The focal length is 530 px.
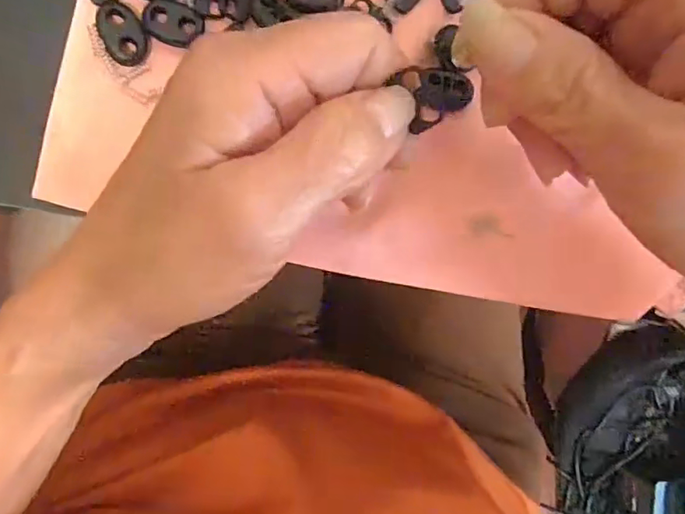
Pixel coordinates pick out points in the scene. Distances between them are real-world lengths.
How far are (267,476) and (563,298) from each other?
192 millimetres

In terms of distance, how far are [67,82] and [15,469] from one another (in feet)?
0.441

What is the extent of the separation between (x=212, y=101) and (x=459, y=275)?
129mm

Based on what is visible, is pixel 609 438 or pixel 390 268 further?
pixel 609 438

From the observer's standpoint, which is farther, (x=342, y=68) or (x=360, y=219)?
(x=360, y=219)

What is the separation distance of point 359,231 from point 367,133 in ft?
0.231

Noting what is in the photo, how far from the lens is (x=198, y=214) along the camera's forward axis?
0.396 feet

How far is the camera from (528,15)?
0.130 m

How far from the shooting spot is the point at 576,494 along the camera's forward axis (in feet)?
1.784

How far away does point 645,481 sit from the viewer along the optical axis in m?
0.531

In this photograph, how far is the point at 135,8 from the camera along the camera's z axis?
0.589ft

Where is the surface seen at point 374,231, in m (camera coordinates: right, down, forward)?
(0.012, -0.010, 0.202)

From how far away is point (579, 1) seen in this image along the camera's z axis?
0.424 feet

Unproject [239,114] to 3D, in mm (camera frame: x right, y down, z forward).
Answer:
(-25, -34, 124)

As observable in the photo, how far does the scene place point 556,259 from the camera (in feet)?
0.717

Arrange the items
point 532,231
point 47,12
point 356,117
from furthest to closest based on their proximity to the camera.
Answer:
1. point 532,231
2. point 47,12
3. point 356,117

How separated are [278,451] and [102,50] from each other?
23.3cm

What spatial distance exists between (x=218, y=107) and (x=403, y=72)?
54 millimetres

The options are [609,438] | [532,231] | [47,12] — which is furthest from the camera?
[609,438]

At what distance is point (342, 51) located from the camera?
0.430 ft

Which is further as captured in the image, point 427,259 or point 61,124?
point 427,259

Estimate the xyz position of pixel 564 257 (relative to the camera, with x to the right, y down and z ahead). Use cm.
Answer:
(8.9, 0.0, 21.9)

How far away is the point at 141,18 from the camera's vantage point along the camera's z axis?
18.0 centimetres
